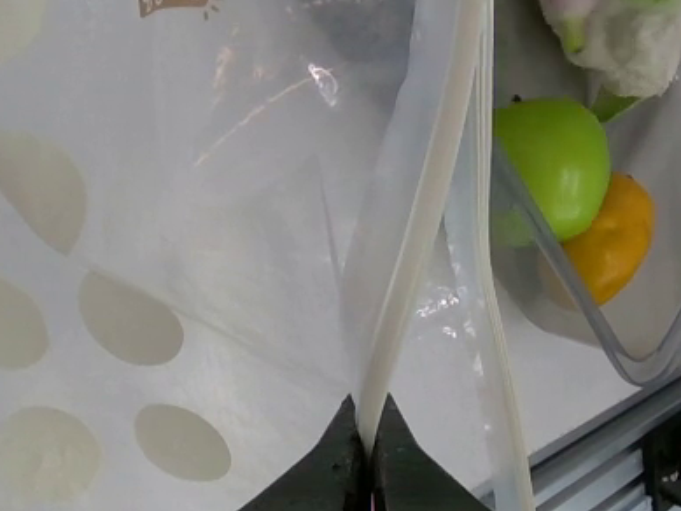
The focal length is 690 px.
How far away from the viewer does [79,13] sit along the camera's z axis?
0.29 m

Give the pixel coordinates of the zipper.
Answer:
(436, 196)

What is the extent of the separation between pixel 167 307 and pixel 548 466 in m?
0.30

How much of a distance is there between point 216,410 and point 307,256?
8.7 centimetres

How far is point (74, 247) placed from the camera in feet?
0.93

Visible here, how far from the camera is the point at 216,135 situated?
12.59 inches

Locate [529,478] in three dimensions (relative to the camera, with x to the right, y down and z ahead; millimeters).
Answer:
(127, 149, 440)

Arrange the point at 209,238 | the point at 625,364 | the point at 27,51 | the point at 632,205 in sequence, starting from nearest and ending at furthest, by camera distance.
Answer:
the point at 27,51, the point at 209,238, the point at 625,364, the point at 632,205

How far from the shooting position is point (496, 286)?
16.72 inches

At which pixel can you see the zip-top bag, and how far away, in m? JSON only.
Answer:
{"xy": [69, 247], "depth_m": 0.282}

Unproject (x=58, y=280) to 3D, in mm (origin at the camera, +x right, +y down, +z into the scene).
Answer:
(-113, 11, 279)

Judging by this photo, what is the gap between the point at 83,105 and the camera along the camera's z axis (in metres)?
0.29

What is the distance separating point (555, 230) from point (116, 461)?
0.25 m

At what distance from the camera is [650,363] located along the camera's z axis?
37.8 centimetres

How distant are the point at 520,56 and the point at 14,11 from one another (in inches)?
10.40

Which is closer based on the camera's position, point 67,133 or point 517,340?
point 67,133

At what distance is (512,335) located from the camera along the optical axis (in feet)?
1.42

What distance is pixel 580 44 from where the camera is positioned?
34.7 centimetres

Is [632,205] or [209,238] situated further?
[632,205]
